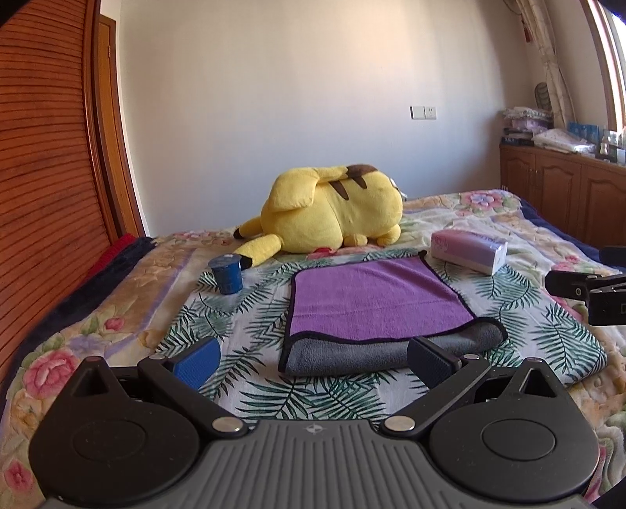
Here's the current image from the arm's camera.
The camera depth at the surface at (175,290) is 0.6 m.
In the real scene, the surface at (175,290) and the surface at (252,249) are separated by 0.2 m, point to point.
When the surface at (322,72) and the surface at (252,249) are compared by distance to the camera, the closer is the surface at (252,249).
The segment joining the surface at (119,460) and the surface at (322,72) has a length of 1.8 m.
Looking at the surface at (333,49) and the surface at (491,139), the camera sits closer to the surface at (333,49).
